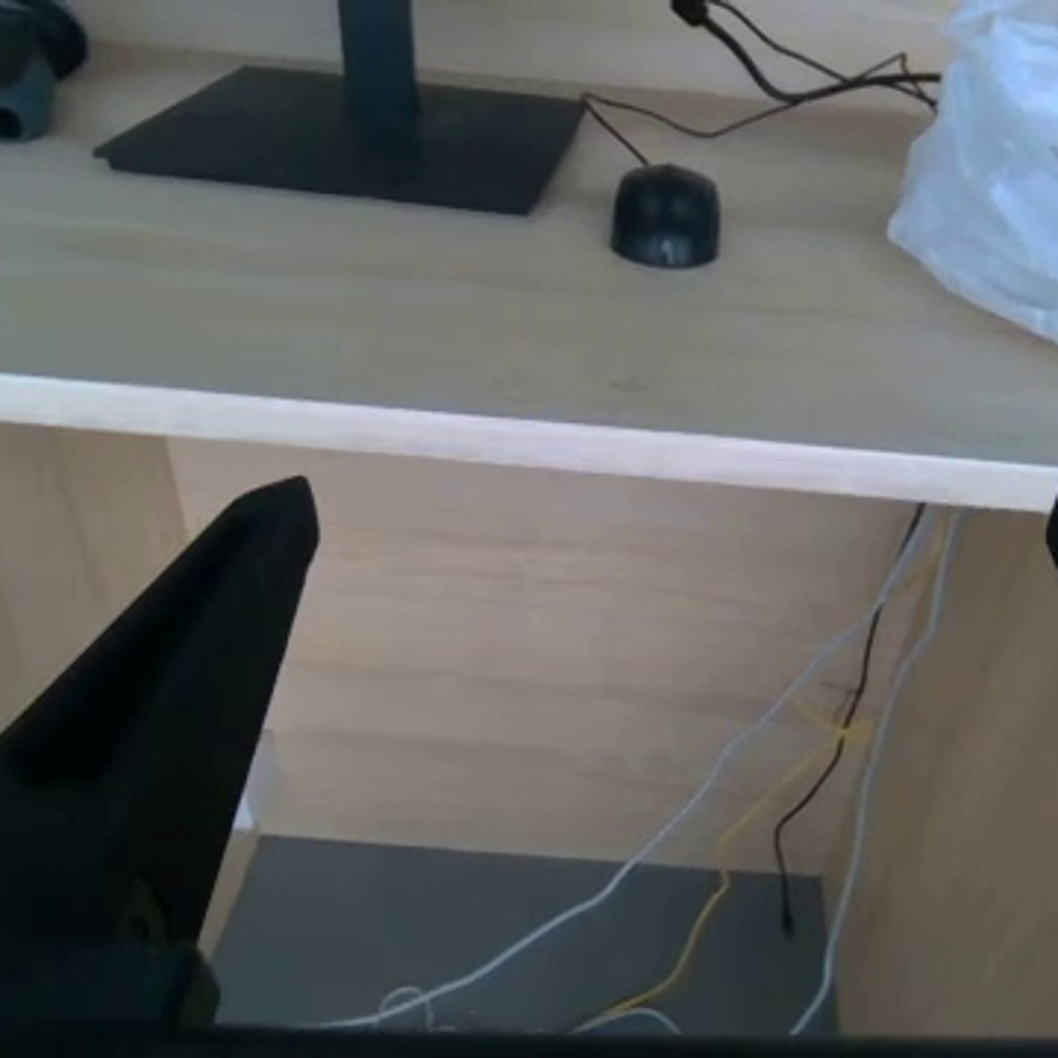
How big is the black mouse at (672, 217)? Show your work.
Physical span ≈ 5.0 cm
Edges: (612, 217), (718, 217)
Apparent span = 718 - 612 = 106 px
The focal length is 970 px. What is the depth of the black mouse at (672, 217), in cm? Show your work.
Depth = focal length · physical span / apparent span = 970 · 5.0 / 106 = 45.8 cm
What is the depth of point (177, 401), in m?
0.323
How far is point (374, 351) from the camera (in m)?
0.356
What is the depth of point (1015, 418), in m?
0.355
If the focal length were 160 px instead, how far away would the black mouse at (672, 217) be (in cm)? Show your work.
Depth = focal length · physical span / apparent span = 160 · 5.0 / 106 = 7.5 cm
